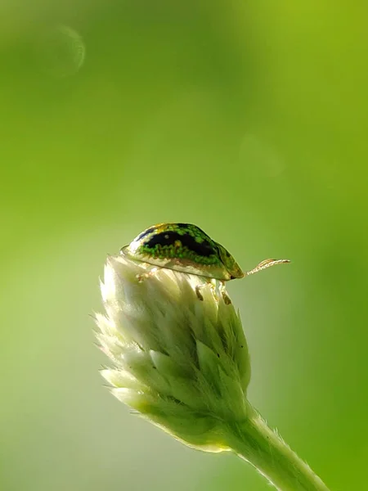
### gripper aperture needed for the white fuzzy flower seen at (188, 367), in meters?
0.006 m

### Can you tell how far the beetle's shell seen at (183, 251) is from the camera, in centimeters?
4.6 cm

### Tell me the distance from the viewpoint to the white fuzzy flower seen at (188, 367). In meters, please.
0.038 m

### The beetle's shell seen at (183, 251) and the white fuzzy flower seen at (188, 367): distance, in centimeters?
0.9 cm

